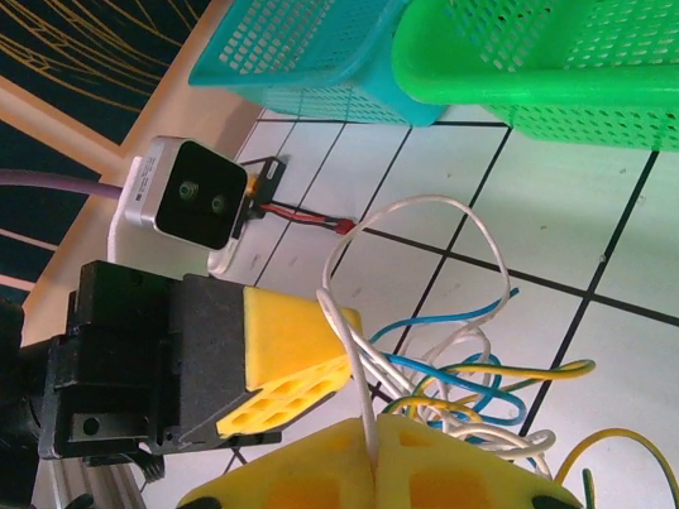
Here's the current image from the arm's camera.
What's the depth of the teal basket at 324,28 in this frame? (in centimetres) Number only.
61.3
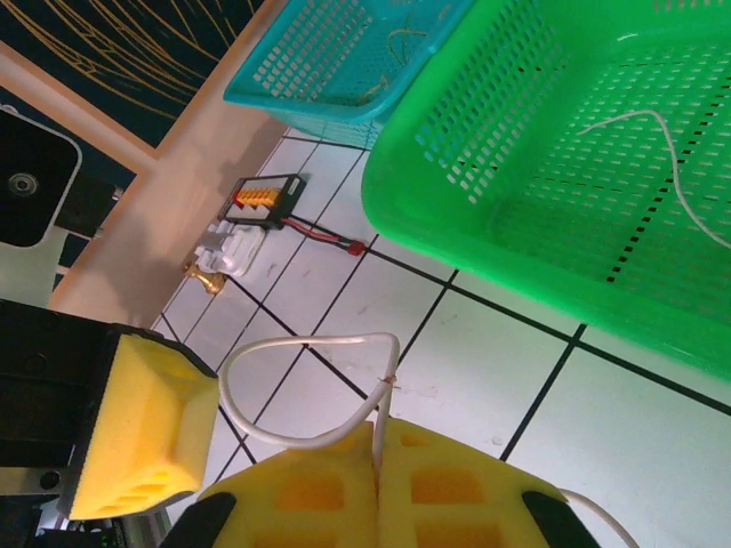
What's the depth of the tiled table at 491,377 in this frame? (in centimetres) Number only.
27.2
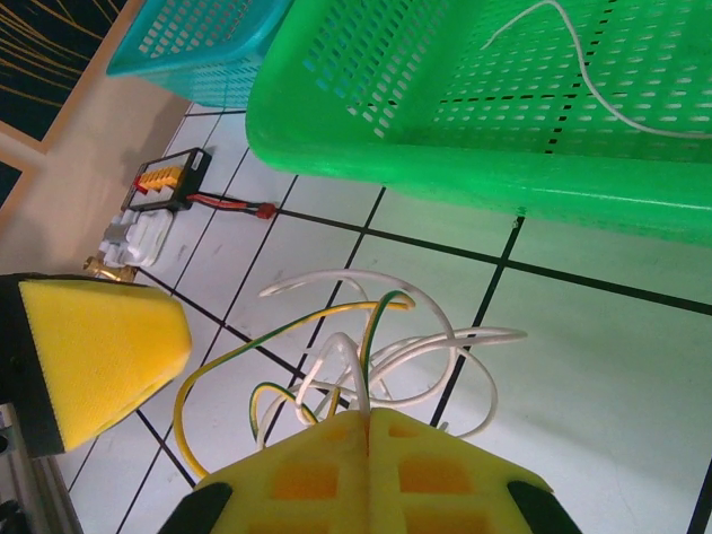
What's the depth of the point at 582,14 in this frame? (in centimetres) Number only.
24.6
